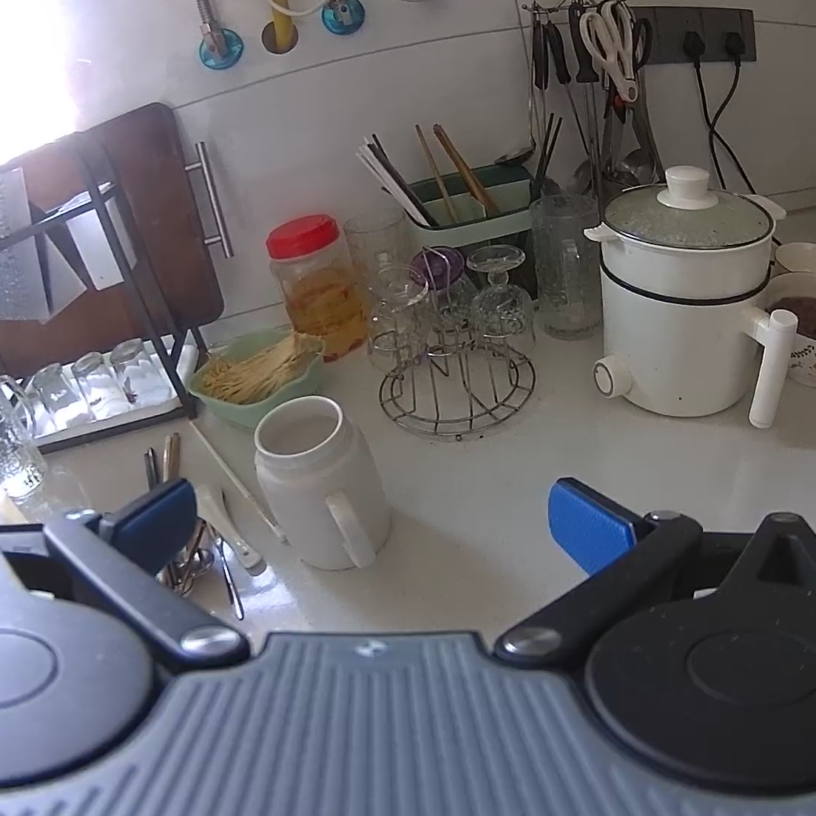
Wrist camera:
If the white cooker were picked up and set down at the white jar seen at (317, 470), it would have traveled across the image to the left.
direction to move the white cooker to reach the red-lidded jar seen at (309, 253), left or right: left
toward the white cooker, the camera-relative depth direction for the red-lidded jar seen at (309, 253): closer
the on-screen vertical direction for getting the red-lidded jar seen at (309, 253) to the white jar seen at (317, 470) is down
Pushing the white jar seen at (317, 470) to the red-lidded jar seen at (309, 253) moves it, in depth from the camera, farther
The way the white cooker must go, vertically in the frame, to land at the white jar seen at (317, 470) is down.
